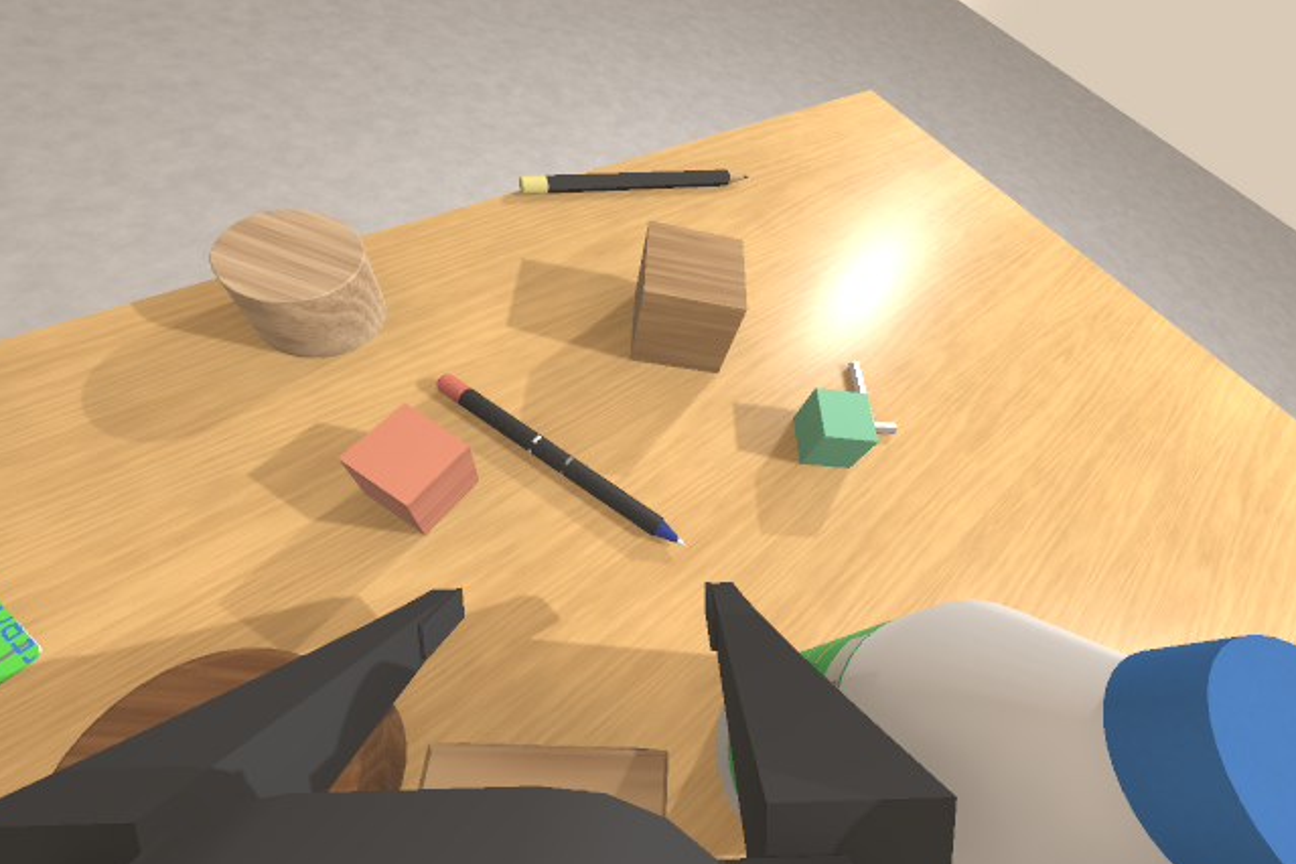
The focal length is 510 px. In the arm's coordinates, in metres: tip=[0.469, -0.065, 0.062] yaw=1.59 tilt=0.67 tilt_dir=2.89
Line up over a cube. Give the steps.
Cube: at (688, 299)
Spot straight below the gripper: (579, 620)
Gap right in the image ≈ 0.034 m
Gap up in the image ≈ 0.124 m
Image right, in the arm's axes = (cos(yaw), sin(yaw)) = (cos(1.59), sin(1.59)) = (-0.019, 1.000)
Image up, in the arm's axes = (-sin(yaw), cos(yaw)) = (-1.000, -0.019)
Move = gap right · image right + gap up · image up = 0.034 · (-0.019, 1.000) + 0.124 · (-1.000, -0.019) = (-0.125, 0.032) m
New position = tip + move = (0.469, -0.065) + (-0.125, 0.032) = (0.344, -0.033) m
Distance to move = √((-0.125)² + 0.032²) = 0.129 m
Lined up already (within 0.02 m)? 0.129 ≥ 0.02, so no
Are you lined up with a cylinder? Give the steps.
Cylinder: at (301, 282)
Spot straight below the gripper: (579, 620)
Gap right in the image ≈ -0.113 m
Gap up in the image ≈ 0.116 m
Image right, in the arm's axes = (cos(yaw), sin(yaw)) = (cos(1.59), sin(1.59)) = (-0.019, 1.000)
Image up, in the arm's axes = (-sin(yaw), cos(yaw)) = (-1.000, -0.019)
Move = gap right · image right + gap up · image up = -0.113 · (-0.019, 1.000) + 0.116 · (-1.000, -0.019) = (-0.114, -0.115) m
New position = tip + move = (0.469, -0.065) + (-0.114, -0.115) = (0.355, -0.180) m
Distance to move = √((-0.114)² + (-0.115)²) = 0.162 m
Lined up (within 0.02 m)? 0.162 ≥ 0.02, so no
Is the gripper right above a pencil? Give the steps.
Pencil: at (625, 181)
Spot straight below the gripper: (579, 620)
Gap right in the image ≈ 0.010 m
Gap up in the image ≈ 0.254 m
Image right, in the arm's axes = (cos(yaw), sin(yaw)) = (cos(1.59), sin(1.59)) = (-0.019, 1.000)
Image up, in the arm's axes = (-sin(yaw), cos(yaw)) = (-1.000, -0.019)
Move = gap right · image right + gap up · image up = 0.010 · (-0.019, 1.000) + 0.254 · (-1.000, -0.019) = (-0.254, 0.005) m
New position = tip + move = (0.469, -0.065) + (-0.254, 0.005) = (0.215, -0.060) m
Distance to move = √((-0.254)² + 0.005²) = 0.254 m
Lined up (within 0.02 m)? 0.254 ≥ 0.02, so no
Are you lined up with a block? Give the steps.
Block: at (412, 467)
Spot straight below the gripper: (579, 620)
Gap right in the image ≈ -0.060 m
Gap up in the image ≈ 0.044 m
Image right, in the arm's axes = (cos(yaw), sin(yaw)) = (cos(1.59), sin(1.59)) = (-0.019, 1.000)
Image up, in the arm's axes = (-sin(yaw), cos(yaw)) = (-1.000, -0.019)
Move = gap right · image right + gap up · image up = -0.060 · (-0.019, 1.000) + 0.044 · (-1.000, -0.019) = (-0.043, -0.061) m
New position = tip + move = (0.469, -0.065) + (-0.043, -0.061) = (0.426, -0.126) m
Distance to move = √((-0.043)² + (-0.061)²) = 0.075 m
Lined up (within 0.02 m)? 0.075 ≥ 0.02, so no
